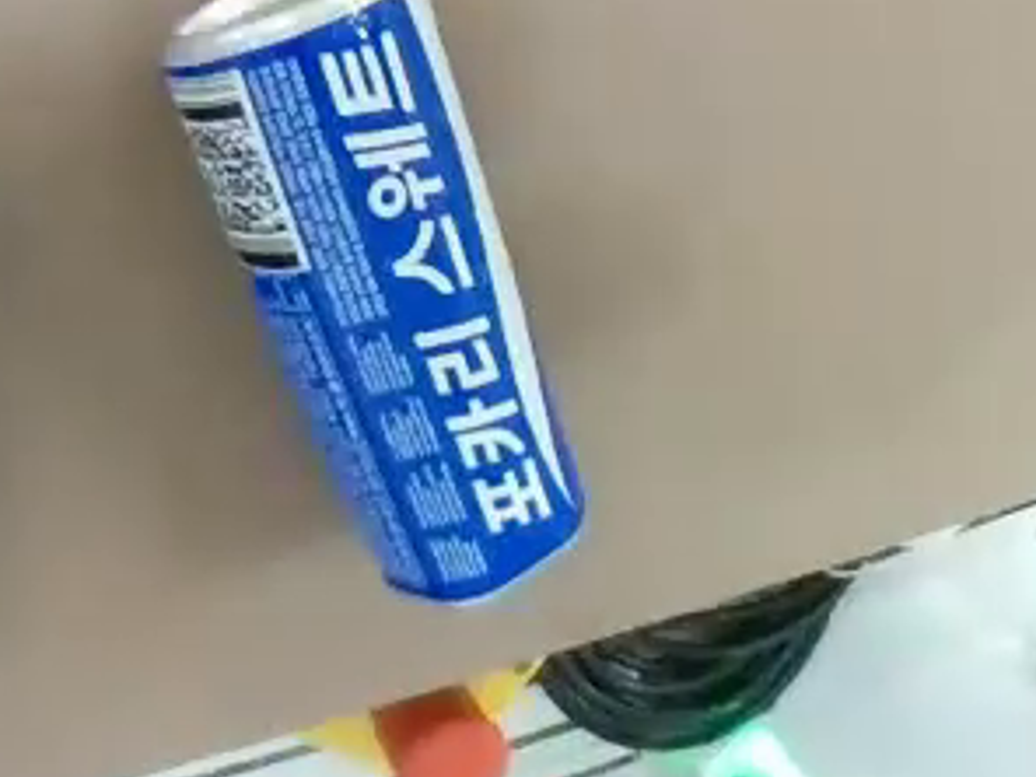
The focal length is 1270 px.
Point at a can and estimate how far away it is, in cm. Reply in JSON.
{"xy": [316, 96], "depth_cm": 21.3}
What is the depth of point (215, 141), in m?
0.221
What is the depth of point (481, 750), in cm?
38.9
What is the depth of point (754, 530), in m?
0.375
